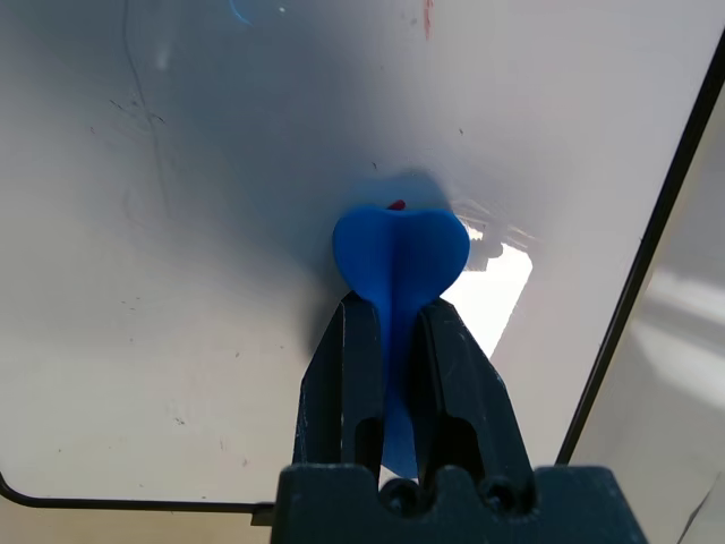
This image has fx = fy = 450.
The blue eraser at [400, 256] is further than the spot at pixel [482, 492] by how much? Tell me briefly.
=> About 4.5 cm further away.
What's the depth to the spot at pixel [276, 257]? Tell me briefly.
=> Around 13.0 cm.
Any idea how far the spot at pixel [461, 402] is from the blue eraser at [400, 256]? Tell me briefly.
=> About 4.0 cm.
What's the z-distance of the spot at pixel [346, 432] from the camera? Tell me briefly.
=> Depth: 7.5 cm.
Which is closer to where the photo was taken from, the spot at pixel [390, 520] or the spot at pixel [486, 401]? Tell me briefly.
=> Going with the spot at pixel [390, 520].
